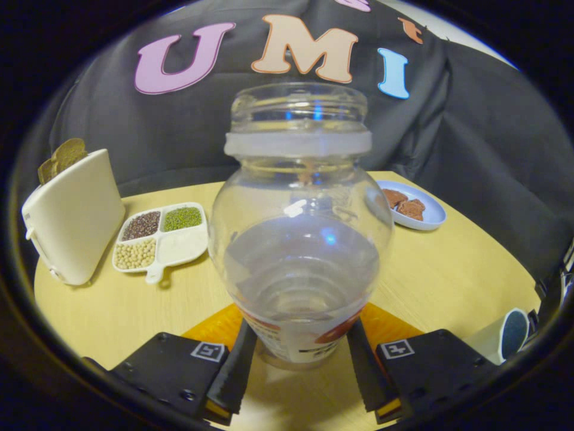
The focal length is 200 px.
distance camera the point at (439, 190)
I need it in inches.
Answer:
29.7 in
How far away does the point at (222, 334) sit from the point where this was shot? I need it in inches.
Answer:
3.3 in
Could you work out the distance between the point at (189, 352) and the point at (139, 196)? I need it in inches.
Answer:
17.4 in
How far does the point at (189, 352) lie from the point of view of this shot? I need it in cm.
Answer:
5.7 cm
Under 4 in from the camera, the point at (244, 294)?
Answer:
Yes
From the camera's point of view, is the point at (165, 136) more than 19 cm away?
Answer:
Yes
